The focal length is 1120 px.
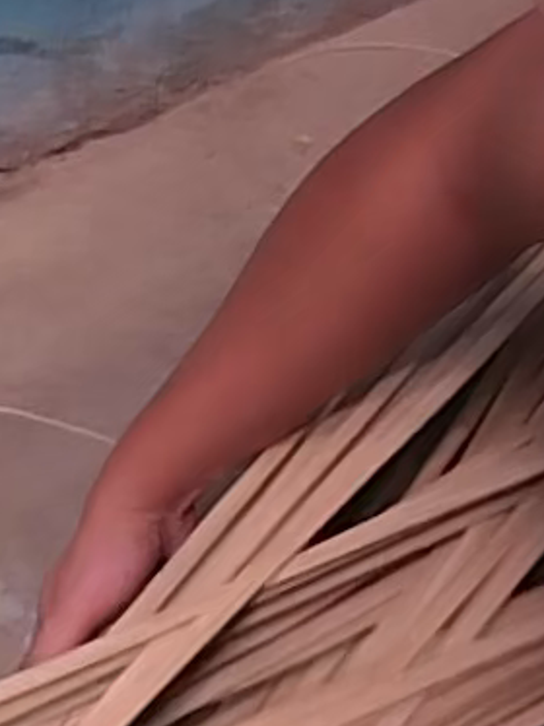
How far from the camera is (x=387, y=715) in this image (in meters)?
0.489

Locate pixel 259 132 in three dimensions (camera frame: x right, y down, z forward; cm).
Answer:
(-1.0, -18.7, 89.3)

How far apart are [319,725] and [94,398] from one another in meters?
0.327

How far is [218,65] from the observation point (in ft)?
2.939

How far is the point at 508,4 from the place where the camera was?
1026mm

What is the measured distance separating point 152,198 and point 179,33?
0.130m

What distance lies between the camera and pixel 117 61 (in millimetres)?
818

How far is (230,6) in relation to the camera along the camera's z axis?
0.856 meters

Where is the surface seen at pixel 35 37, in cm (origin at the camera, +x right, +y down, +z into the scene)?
(-16.4, -22.6, 75.3)

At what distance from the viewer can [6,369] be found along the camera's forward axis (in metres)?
0.754

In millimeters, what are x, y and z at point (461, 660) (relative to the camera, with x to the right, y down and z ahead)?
(83, 129, 508)

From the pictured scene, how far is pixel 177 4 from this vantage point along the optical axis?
816mm

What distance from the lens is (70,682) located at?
466mm

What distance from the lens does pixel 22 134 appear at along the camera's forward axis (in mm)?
814
